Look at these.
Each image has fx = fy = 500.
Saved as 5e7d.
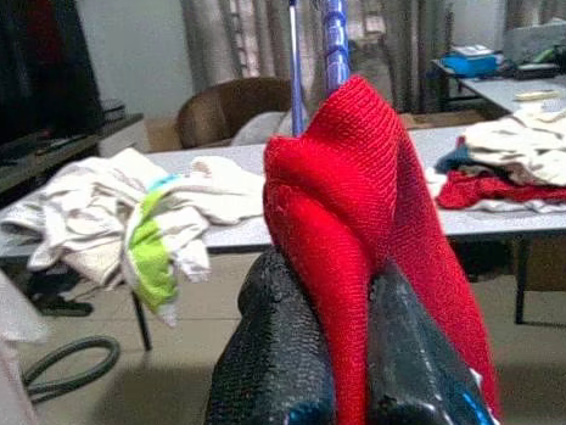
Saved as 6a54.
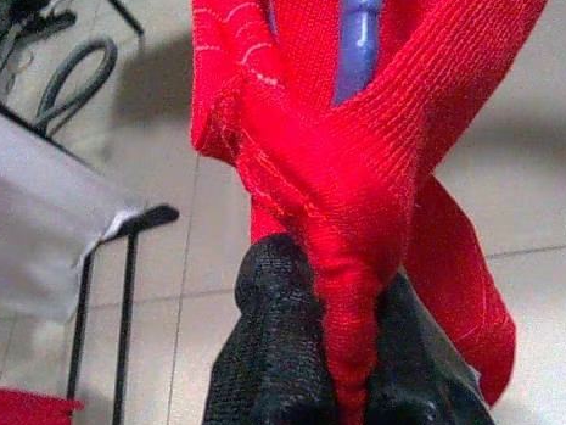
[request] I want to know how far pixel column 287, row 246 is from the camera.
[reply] It's roughly 7.2 cm from the lens.
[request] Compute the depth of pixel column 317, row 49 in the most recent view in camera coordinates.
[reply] Looks like 11.0 cm.
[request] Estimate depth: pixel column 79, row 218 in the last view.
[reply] I'd estimate 116.3 cm.
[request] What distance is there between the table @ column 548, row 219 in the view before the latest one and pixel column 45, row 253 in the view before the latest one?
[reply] Estimated: 85.8 cm.
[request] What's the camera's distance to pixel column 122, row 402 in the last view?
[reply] It's roughly 98.2 cm from the lens.
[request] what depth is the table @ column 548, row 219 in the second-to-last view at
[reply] Depth: 78.2 cm.
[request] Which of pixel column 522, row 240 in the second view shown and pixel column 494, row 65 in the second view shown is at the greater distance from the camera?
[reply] It would be pixel column 522, row 240 in the second view shown.
